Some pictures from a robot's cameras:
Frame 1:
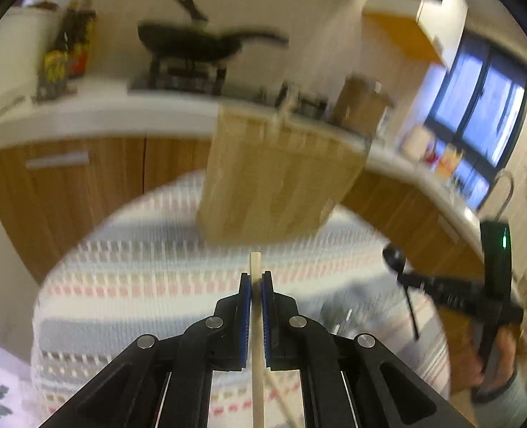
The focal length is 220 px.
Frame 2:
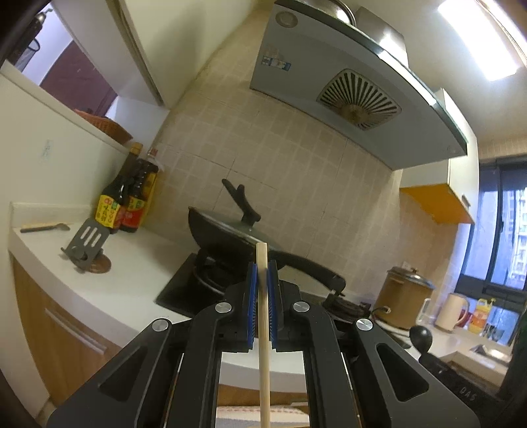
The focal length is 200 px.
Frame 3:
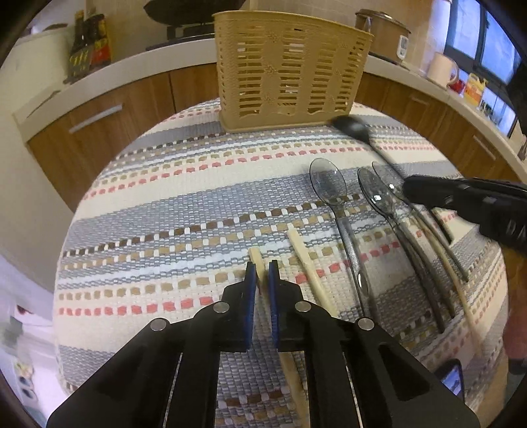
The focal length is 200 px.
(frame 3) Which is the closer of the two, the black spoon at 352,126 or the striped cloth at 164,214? The striped cloth.
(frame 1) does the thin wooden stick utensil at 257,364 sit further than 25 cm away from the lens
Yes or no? No.
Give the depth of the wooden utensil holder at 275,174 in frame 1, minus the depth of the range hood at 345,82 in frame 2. -37.8 cm.
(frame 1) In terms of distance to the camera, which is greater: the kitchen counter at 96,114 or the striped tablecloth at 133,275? The kitchen counter.
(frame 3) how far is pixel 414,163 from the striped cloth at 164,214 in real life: Approx. 31.4 cm.
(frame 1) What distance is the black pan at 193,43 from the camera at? Approx. 37.7 cm.
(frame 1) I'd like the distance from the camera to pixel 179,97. Approx. 34.9 cm.
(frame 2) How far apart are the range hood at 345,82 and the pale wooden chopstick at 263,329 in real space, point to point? Approx. 81.5 cm.
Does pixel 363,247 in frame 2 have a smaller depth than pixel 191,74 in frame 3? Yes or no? No.
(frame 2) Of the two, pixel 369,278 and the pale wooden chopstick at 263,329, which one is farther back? Pixel 369,278.
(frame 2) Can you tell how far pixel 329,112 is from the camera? Approx. 82.0 cm.
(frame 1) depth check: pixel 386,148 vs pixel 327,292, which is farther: Pixel 386,148.
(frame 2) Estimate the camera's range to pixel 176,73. Approx. 59.6 cm.
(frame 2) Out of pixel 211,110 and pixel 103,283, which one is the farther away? Pixel 211,110.
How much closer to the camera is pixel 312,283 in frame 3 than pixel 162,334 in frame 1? 3.4 cm.
